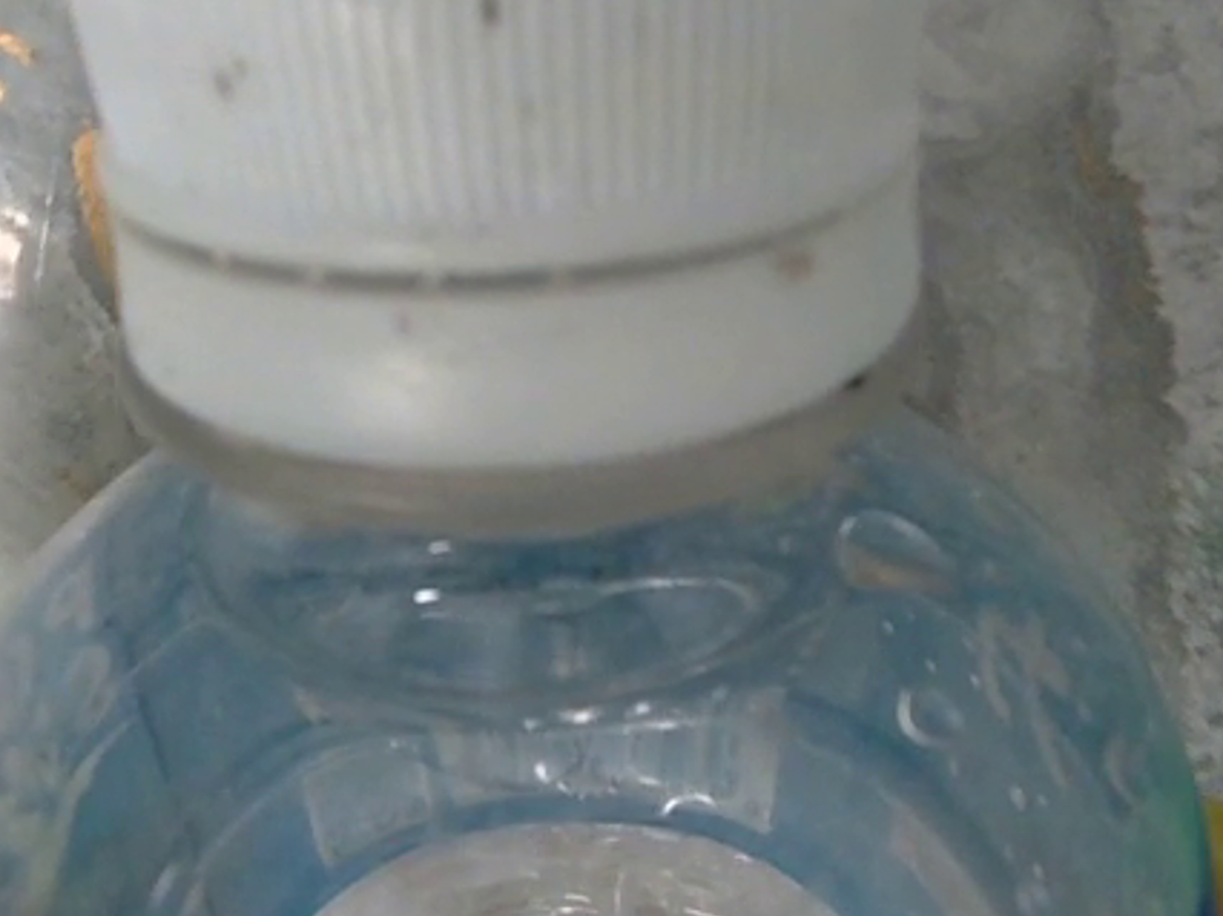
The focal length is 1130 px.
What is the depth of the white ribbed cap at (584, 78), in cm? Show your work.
Physical span ≈ 5.9 cm
Edges: (93, 78), (914, 78)
Span in the image = 914 − 93 = 821 px
Distance from the camera = focal length × physical span ÷ span in the image = 1130 × 5.9 ÷ 821 = 8.1 cm
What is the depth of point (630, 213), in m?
0.083
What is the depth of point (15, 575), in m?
0.097
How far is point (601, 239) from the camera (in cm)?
8.4
